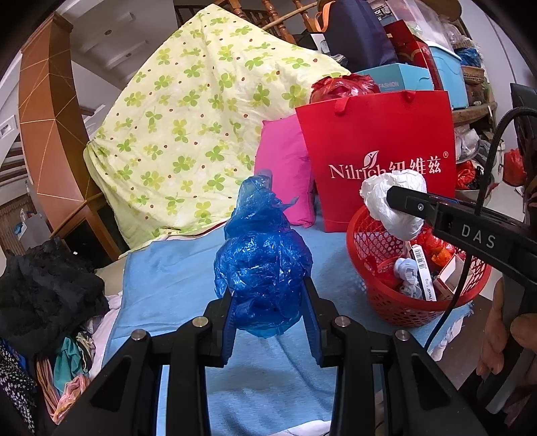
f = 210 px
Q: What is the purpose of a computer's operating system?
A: It manages the computer's hardware and provides services that allow other programs to run.
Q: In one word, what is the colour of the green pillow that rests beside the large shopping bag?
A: Pink.
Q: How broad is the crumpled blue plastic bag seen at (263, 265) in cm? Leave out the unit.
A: 5.5
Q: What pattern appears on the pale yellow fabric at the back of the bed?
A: It has a pattern of scattered green leaf or flower shapes.
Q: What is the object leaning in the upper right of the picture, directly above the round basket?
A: It is a large red shopping bag with white lettering.
